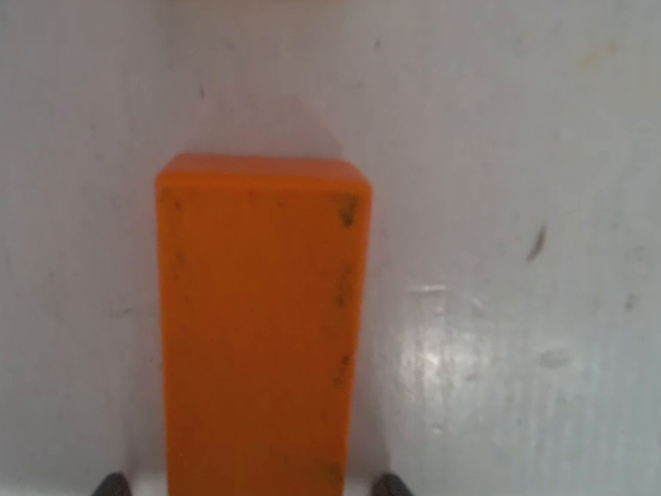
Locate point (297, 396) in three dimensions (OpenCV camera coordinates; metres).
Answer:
(-0.005, 0.020, 0.073)

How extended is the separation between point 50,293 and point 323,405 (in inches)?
1.87

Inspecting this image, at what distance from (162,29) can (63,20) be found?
0.01 meters

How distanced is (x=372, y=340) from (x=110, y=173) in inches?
1.98

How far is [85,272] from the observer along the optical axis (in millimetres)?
76

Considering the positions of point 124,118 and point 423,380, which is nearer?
point 124,118

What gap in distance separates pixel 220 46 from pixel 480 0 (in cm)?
3.5

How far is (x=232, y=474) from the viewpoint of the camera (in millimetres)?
77

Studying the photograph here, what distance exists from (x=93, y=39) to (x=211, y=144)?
0.073 ft

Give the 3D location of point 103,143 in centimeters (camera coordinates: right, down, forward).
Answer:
(-3.4, -1.5, 6.8)

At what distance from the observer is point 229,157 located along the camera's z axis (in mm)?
69

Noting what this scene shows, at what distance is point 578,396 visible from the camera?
3.83 inches

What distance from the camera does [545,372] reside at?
0.310 ft

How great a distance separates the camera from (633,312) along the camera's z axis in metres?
0.09

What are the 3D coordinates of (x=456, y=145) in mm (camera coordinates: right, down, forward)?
(17, -14, 77)

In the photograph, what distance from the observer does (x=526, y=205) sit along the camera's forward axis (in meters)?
0.08

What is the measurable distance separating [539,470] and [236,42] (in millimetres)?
89

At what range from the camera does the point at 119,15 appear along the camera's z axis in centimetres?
6.2

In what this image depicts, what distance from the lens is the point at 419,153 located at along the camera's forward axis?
3.00 inches

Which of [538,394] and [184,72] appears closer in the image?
[184,72]
